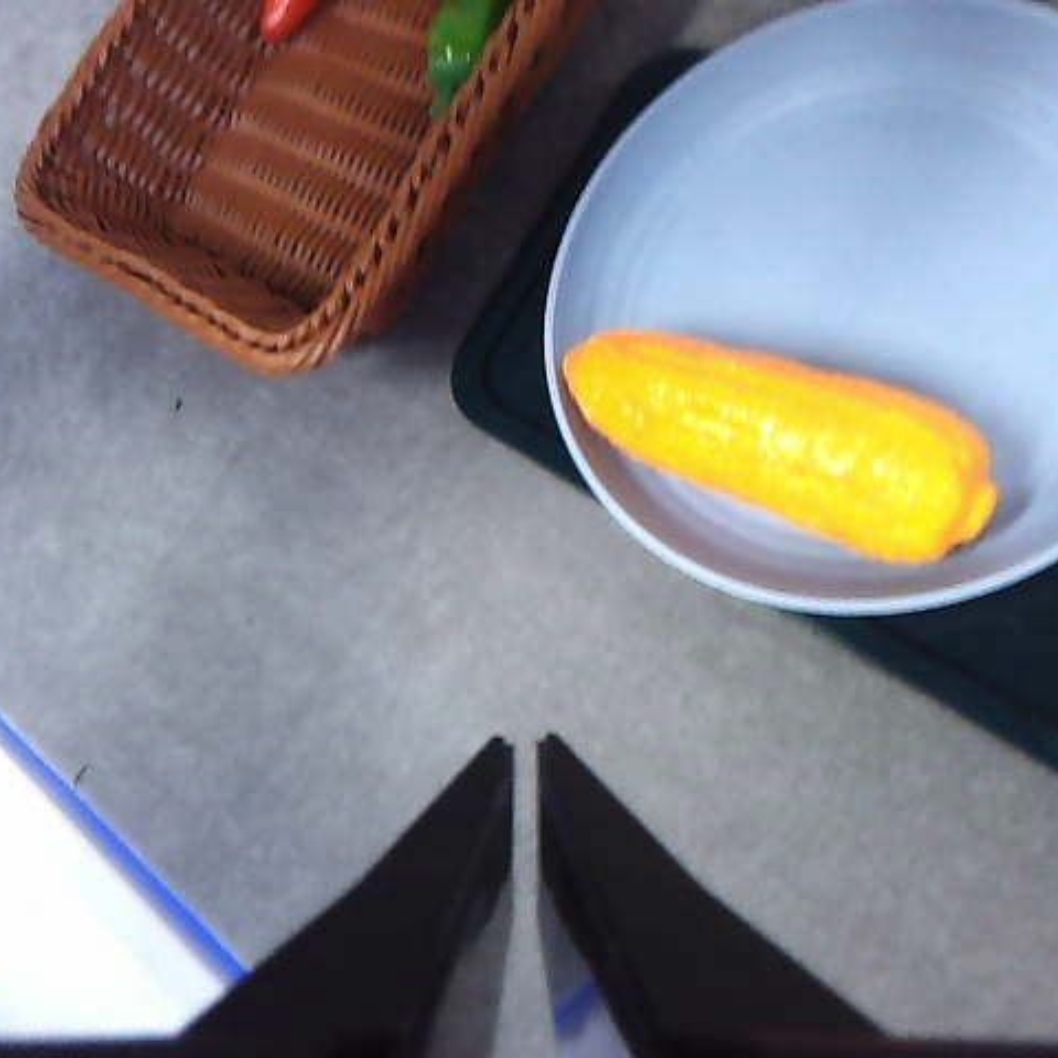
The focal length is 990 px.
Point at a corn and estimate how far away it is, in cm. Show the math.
Pixel: (862, 461)
Endpoints: (580, 344), (991, 515)
Size in the image = sqrt((991 - 580)^2 + (515 - 344)^2) = 445 px
Real size ≈ 13.6 cm
Depth = focal length * real size / size in the image = 990 * 13.6 / 445 = 30.3 cm
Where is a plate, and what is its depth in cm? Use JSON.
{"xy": [931, 197], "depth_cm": 33.1}
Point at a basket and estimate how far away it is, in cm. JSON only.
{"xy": [265, 188], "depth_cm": 43.8}
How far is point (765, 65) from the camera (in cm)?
34.3
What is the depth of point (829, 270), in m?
0.339
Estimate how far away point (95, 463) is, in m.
0.445
